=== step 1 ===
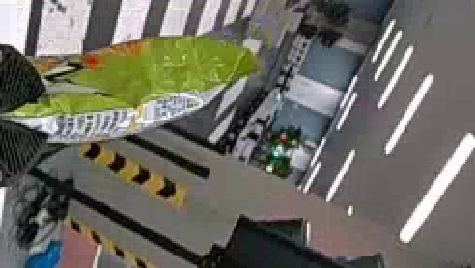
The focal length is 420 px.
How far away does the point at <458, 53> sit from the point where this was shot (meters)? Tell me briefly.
The point at <458, 53> is at a depth of 5.50 metres.

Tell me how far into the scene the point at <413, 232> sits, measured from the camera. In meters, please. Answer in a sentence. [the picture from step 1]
The distance between the lens and the point at <413, 232> is 4.26 metres.

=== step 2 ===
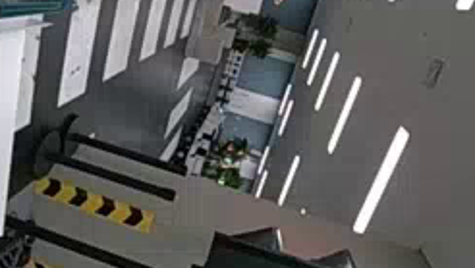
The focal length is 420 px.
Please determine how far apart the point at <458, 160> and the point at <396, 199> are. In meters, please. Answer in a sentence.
Measured in 3D, the distance from the point at <458, 160> to the point at <396, 199> is 0.89 metres.

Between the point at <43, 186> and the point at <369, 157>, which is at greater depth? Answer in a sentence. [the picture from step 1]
Seen from the camera, of the point at <43, 186> and the point at <369, 157> the further one is the point at <369, 157>.

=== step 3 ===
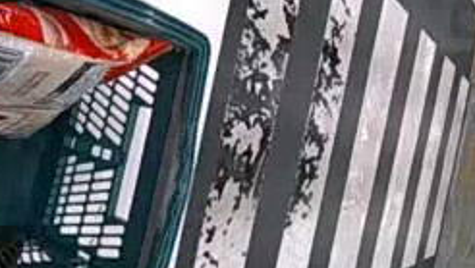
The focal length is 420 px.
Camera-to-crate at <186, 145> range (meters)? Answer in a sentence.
Relative to the camera, the crate at <186, 145> sits at a depth of 0.29 metres.

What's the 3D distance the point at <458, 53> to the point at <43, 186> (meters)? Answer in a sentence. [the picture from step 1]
From the point at <458, 53> to the point at <43, 186> it is 5.10 metres.

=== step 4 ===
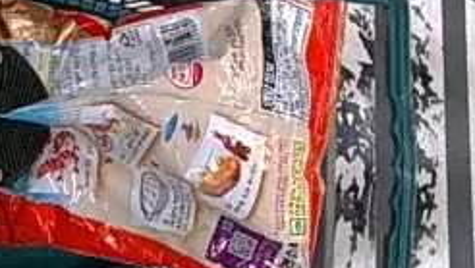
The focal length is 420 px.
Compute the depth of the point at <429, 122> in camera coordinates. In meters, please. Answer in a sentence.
The camera sees the point at <429, 122> at a depth of 2.46 metres.

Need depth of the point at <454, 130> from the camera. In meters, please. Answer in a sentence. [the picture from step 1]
Relative to the camera, the point at <454, 130> sits at a depth of 4.50 metres.

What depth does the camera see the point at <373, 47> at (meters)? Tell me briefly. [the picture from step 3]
The point at <373, 47> is at a depth of 2.99 metres.

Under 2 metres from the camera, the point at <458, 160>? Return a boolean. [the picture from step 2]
false

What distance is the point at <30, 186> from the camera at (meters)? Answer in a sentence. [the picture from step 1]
The distance from the camera to the point at <30, 186> is 2.31 metres.

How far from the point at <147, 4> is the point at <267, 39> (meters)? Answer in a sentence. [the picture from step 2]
The direct distance between the point at <267, 39> and the point at <147, 4> works out to 12.13 metres.

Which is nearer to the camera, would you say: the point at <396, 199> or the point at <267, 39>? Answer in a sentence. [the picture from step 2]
For the point at <396, 199> versus the point at <267, 39>, closer to the camera is the point at <396, 199>.

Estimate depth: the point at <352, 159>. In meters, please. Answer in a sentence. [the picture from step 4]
The distance between the lens and the point at <352, 159> is 1.96 metres.

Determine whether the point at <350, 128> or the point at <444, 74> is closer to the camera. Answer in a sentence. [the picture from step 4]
The nearer to the camera, of the point at <350, 128> and the point at <444, 74>, is the point at <350, 128>.

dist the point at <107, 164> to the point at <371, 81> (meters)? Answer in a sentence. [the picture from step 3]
Measured point to point, the point at <107, 164> and the point at <371, 81> are 2.94 metres apart.

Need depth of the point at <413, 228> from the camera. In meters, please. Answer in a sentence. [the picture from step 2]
The distance between the lens and the point at <413, 228> is 3.53 metres.

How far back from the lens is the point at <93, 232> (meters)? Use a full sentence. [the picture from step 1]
The camera's distance to the point at <93, 232> comes out to 2.90 metres.

